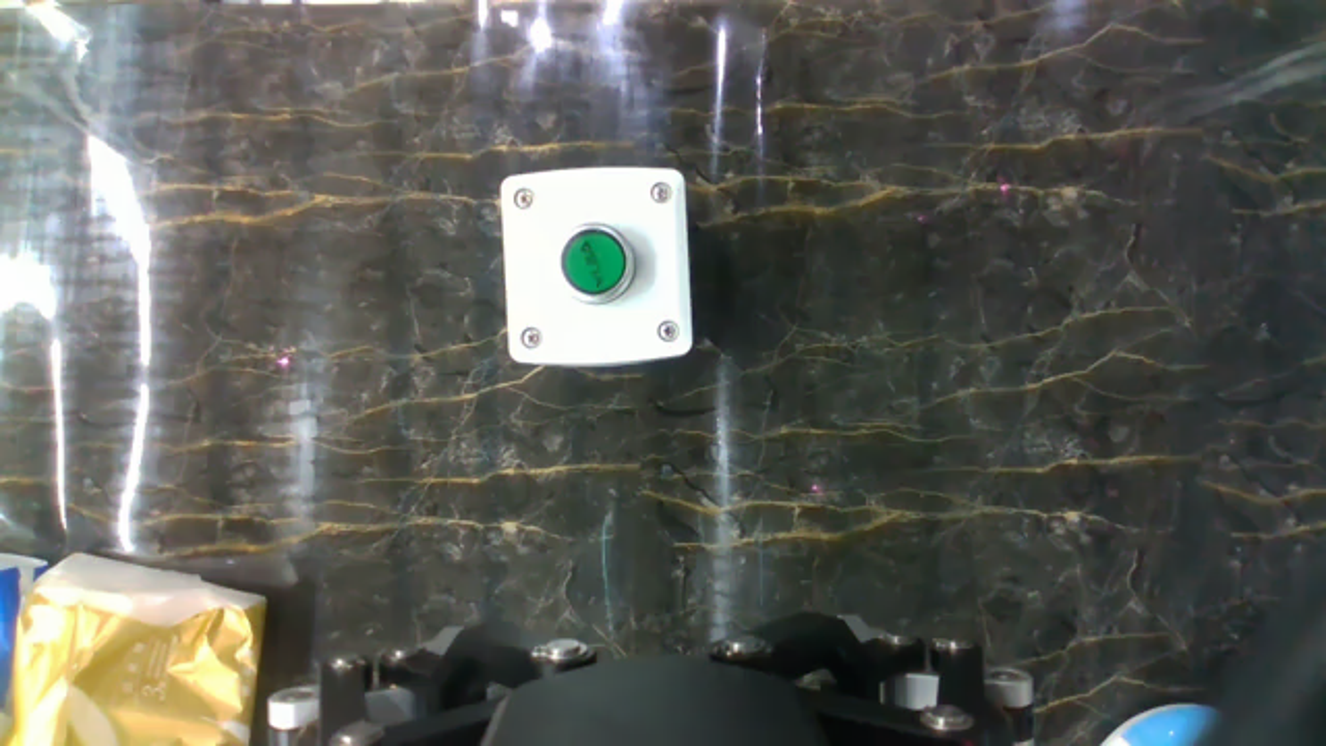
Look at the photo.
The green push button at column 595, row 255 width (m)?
0.025 m
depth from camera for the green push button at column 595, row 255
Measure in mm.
336 mm
